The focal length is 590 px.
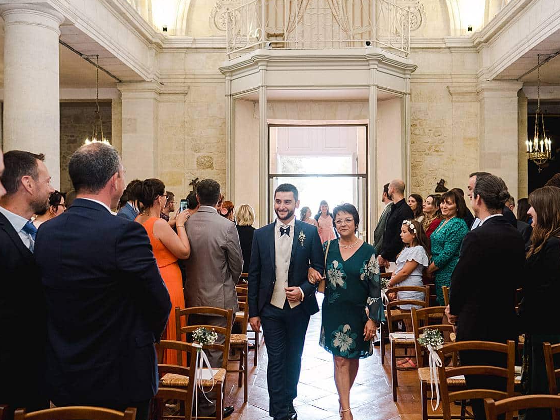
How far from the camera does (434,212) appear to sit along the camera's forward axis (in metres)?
6.98

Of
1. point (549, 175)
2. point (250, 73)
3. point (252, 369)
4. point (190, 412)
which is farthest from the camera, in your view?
point (549, 175)

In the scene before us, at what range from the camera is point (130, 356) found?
234 cm

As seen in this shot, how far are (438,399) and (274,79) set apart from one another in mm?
7563

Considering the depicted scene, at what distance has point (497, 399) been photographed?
10.5 ft

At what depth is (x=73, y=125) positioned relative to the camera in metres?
15.8

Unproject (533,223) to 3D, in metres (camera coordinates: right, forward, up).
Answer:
(1.63, 3.73, -0.09)

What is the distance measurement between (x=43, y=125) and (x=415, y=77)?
24.4 ft

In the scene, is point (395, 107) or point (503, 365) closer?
point (503, 365)

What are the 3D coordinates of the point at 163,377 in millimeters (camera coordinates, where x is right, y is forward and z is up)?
(-782, 3928, -1123)

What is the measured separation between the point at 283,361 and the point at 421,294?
227cm

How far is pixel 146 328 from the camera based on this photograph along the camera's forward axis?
2.40 metres

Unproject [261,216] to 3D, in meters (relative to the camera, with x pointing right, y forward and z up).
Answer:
(-0.33, 10.49, -0.11)

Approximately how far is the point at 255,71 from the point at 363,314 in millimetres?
7048

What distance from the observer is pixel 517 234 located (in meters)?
3.56

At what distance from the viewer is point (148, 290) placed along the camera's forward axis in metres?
2.33

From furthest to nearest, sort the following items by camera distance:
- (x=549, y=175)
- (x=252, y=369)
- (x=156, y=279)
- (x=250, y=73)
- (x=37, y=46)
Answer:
(x=549, y=175), (x=250, y=73), (x=37, y=46), (x=252, y=369), (x=156, y=279)

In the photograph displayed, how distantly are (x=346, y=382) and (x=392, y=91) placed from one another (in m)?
7.37

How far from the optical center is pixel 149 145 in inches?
462

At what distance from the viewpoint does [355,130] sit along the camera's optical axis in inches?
580

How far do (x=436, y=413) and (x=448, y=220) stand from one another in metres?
1.97

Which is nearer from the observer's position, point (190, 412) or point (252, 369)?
point (190, 412)
